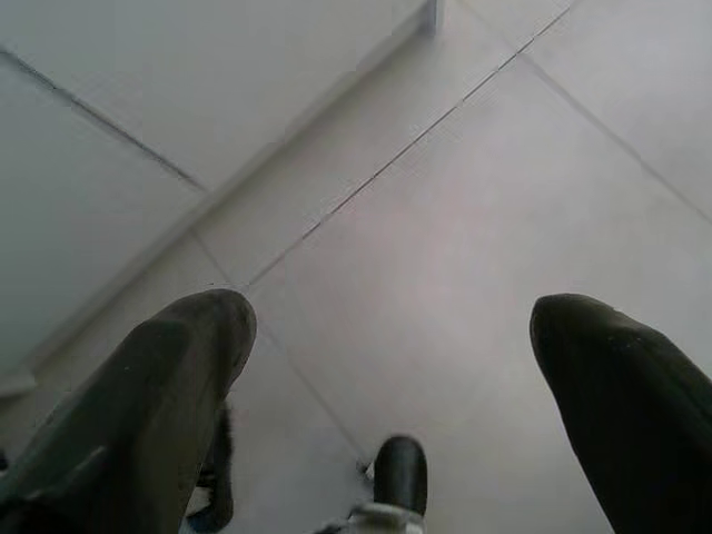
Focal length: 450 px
**What is the distance between the camera and the surface at (478, 238) in cm?**
64.1 cm

**Depth of the surface at (272, 320) from the viewer in cm?**
66.7 cm

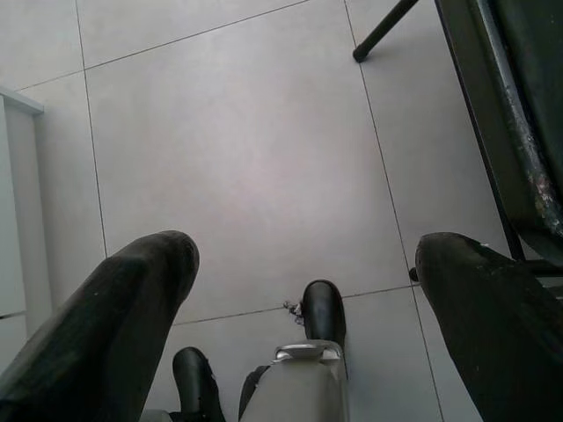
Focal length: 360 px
**What is the distance between the camera and the surface at (117, 298) in cm?**
6.5 cm

**Depth of the surface at (391, 323) from the viewer in cm?**
60.8 cm

